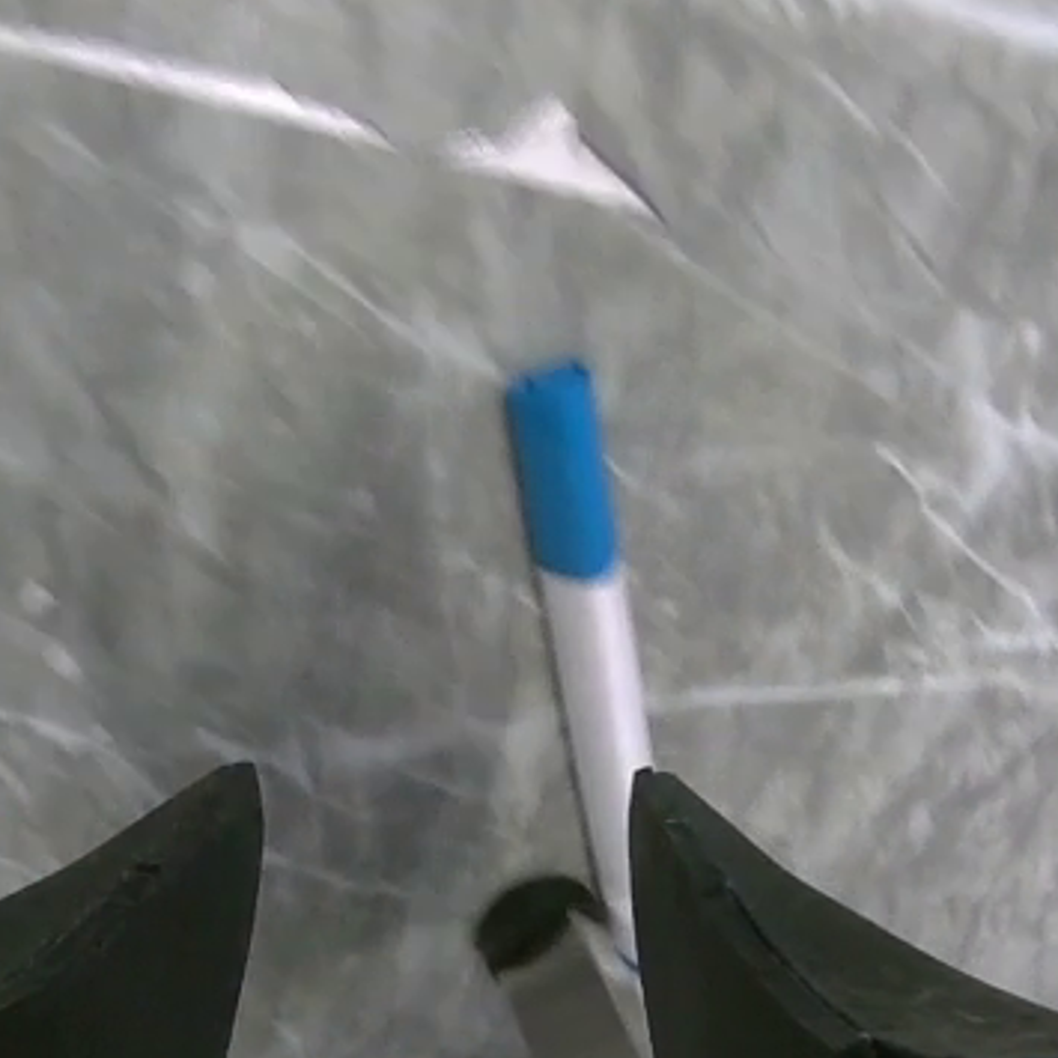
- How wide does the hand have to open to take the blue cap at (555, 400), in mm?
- 12 millimetres
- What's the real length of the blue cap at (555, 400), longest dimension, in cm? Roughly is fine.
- 3 centimetres
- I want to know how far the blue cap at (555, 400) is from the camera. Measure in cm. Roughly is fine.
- 16 centimetres
